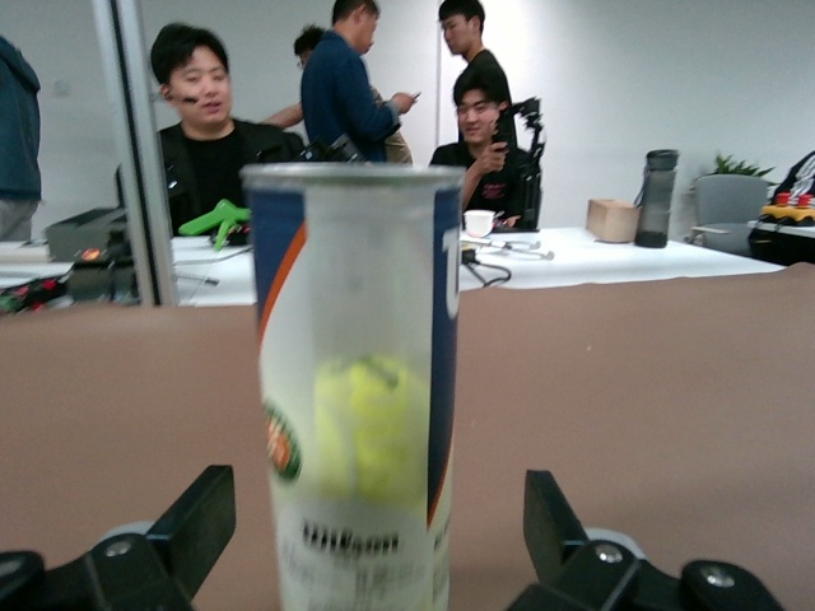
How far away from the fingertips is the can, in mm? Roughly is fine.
37
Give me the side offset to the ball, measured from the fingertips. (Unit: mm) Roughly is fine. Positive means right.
-5
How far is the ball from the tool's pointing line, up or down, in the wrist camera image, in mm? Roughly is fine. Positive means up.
25
